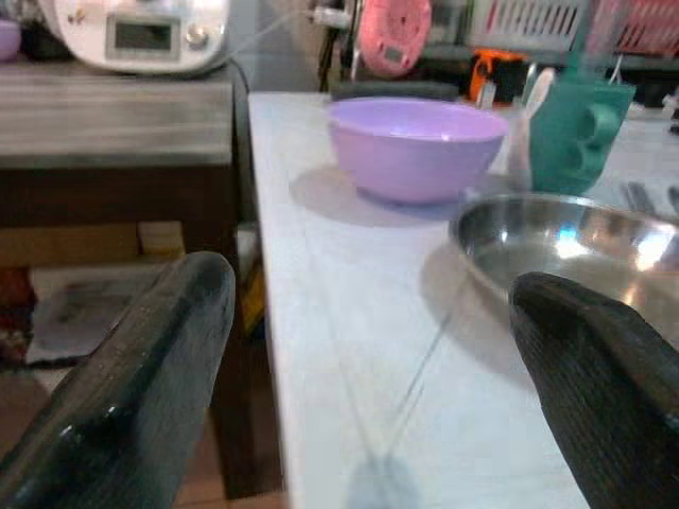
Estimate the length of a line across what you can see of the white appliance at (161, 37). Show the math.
True span: about 26.2 cm
Edge pixels: (63, 37), (225, 37)
Span in pixels = 225 - 63 = 162 px
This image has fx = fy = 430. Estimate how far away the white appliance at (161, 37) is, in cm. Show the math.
Depth = focal length * true span / span in pixels = 430 * 26.2 / 162 = 69.5 cm
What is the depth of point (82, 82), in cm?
69.1
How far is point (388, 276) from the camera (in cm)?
25.4
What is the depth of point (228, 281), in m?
0.10
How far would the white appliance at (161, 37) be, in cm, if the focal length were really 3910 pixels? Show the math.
Depth = focal length * true span / span in pixels = 3910 * 26.2 / 162 = 632.4 cm
